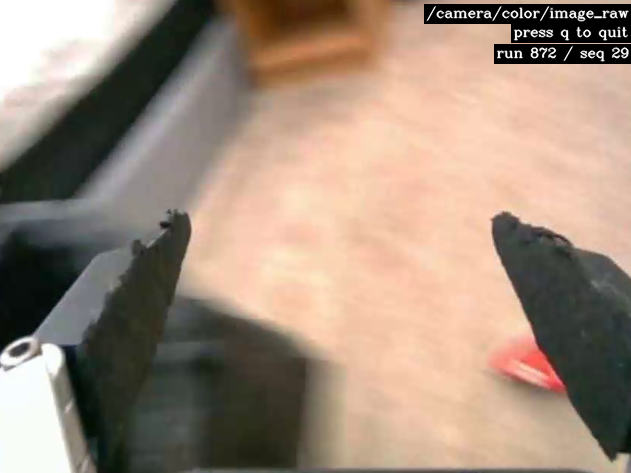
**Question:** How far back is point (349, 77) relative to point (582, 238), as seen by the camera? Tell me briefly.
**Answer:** About 53.5 cm further away.

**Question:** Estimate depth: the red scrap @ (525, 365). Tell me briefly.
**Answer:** Somewhere near 46.9 cm.

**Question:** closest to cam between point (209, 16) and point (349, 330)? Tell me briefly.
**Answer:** Should be point (349, 330).

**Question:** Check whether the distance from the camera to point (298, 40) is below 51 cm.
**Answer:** no

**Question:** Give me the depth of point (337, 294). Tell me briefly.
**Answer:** Depth: 66.1 cm.

